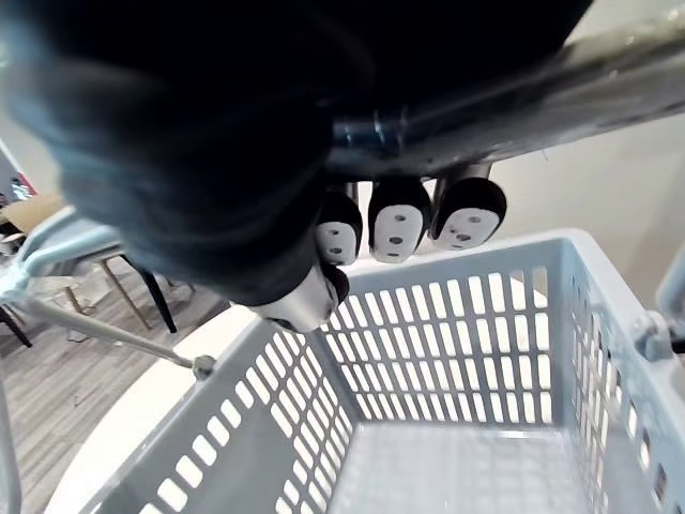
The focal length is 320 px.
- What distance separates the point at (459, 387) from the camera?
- 28.6 centimetres, roughly.
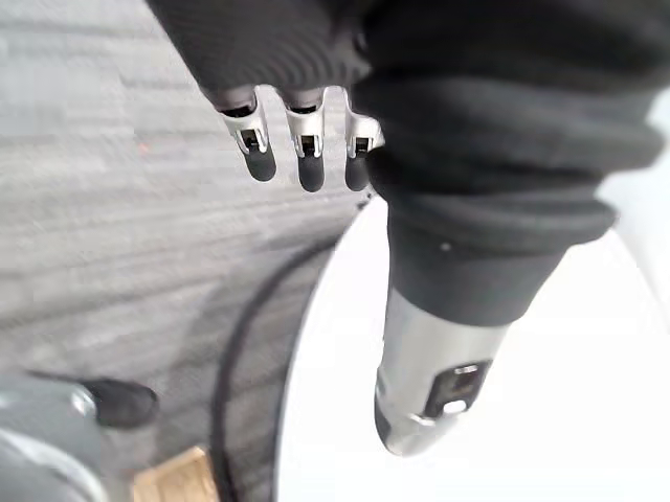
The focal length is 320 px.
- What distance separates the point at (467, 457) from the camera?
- 13.6 centimetres, roughly.
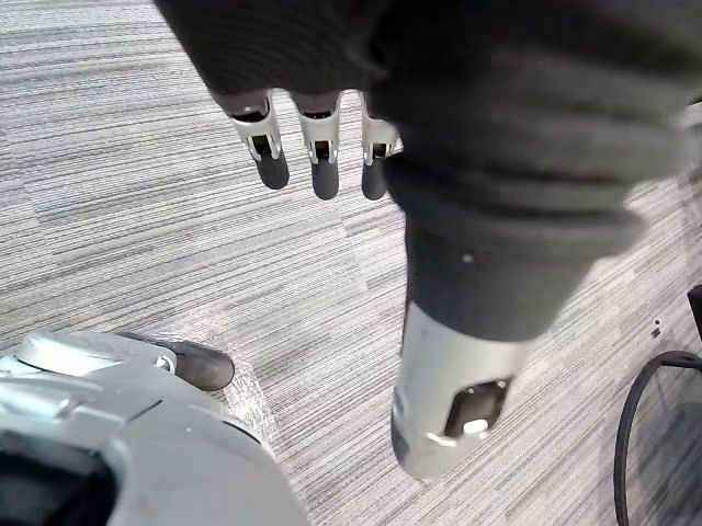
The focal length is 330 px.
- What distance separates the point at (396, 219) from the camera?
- 66.0 centimetres, roughly.
